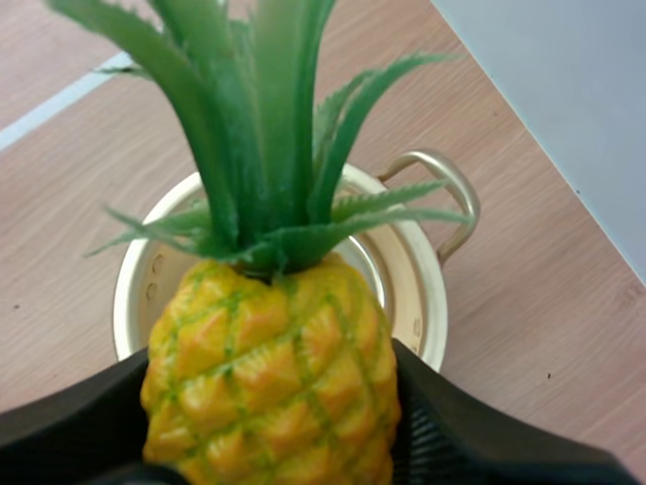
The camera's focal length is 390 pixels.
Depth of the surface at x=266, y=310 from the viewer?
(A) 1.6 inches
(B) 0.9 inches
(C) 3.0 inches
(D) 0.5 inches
(C) 3.0 inches
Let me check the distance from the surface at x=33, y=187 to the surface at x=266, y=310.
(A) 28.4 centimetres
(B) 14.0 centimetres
(A) 28.4 centimetres
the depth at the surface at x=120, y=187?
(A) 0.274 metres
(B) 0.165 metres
(A) 0.274 metres
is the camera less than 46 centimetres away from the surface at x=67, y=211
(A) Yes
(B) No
(A) Yes
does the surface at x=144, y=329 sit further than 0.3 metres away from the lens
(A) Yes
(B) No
(B) No
